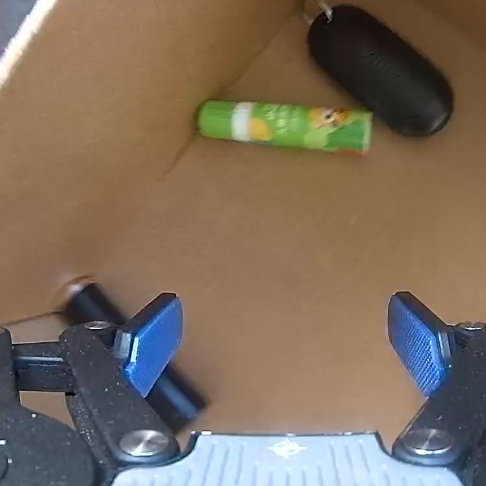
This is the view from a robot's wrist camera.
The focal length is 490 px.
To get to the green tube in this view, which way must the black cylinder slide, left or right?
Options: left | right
right
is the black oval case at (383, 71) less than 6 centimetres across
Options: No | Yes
Yes
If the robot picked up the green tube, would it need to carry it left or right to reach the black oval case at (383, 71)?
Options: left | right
right
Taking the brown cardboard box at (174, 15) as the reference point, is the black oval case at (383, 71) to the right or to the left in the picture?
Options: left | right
right
